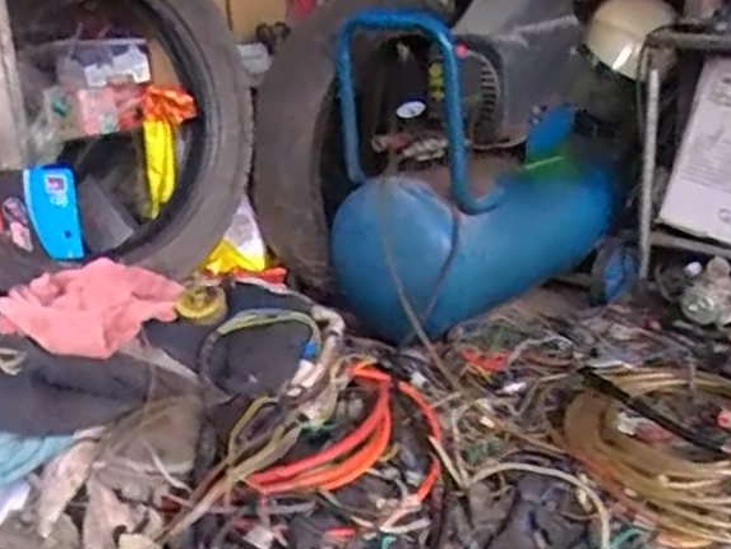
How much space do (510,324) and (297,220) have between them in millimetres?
412

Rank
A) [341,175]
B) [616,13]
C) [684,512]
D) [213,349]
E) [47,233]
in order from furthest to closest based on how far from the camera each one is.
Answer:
[616,13] → [341,175] → [47,233] → [213,349] → [684,512]

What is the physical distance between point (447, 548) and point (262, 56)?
3.128ft

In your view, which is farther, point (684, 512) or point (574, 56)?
point (574, 56)

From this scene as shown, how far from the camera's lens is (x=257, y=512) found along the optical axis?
3.003 feet

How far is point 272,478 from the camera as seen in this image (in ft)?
3.145

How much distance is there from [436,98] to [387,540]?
2.269 feet

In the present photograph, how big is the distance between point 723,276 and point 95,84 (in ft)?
3.560

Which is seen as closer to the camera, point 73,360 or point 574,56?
point 73,360

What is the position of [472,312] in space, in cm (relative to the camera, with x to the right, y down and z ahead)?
(17.7, 6.2, 136.3)

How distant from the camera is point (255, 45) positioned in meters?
1.502

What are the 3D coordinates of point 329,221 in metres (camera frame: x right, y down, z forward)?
(-0.062, -0.093, 1.464)

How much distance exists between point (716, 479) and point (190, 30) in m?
0.997

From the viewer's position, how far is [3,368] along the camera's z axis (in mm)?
964

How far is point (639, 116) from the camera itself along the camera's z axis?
1.531 meters

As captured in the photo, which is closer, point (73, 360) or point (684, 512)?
point (684, 512)

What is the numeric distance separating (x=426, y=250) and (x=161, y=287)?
0.403 m

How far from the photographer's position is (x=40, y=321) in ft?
3.284

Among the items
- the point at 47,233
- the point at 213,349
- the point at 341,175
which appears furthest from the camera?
the point at 341,175

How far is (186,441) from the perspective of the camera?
104.0 cm

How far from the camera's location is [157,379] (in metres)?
1.071

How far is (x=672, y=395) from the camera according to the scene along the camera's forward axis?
1155mm

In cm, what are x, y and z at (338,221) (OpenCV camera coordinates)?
(-4.6, -9.2, 145.1)
